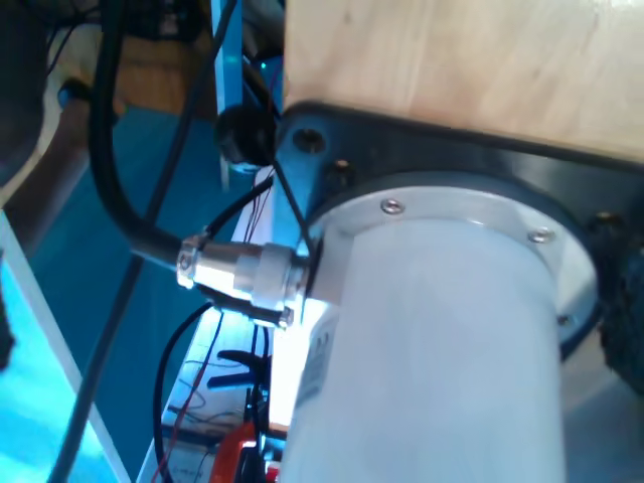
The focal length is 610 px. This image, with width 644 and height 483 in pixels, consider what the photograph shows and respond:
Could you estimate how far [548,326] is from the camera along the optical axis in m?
0.209

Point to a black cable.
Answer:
(111, 171)

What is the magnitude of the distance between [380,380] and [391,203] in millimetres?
69

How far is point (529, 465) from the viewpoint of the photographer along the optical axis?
6.62 inches

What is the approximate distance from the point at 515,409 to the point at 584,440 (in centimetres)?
20.0

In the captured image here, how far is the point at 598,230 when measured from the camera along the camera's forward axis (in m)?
0.220

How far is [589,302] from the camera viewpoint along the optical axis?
0.242 m

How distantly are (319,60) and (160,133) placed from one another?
1.212 m

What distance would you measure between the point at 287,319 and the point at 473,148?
0.326 feet

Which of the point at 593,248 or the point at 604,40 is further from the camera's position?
the point at 593,248

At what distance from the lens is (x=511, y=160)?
0.205 meters

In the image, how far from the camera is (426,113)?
8.04 inches

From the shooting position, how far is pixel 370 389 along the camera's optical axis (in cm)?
18.0

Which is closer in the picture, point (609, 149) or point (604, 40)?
point (604, 40)

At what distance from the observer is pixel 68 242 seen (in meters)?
1.109

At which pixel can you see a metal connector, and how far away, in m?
(240,277), 0.230 m

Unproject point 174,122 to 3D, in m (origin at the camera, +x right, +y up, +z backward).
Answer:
(-0.322, 0.274, -1.367)

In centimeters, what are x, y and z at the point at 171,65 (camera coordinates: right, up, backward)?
(-30.9, 37.5, -128.7)

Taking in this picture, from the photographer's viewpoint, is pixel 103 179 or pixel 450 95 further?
pixel 103 179
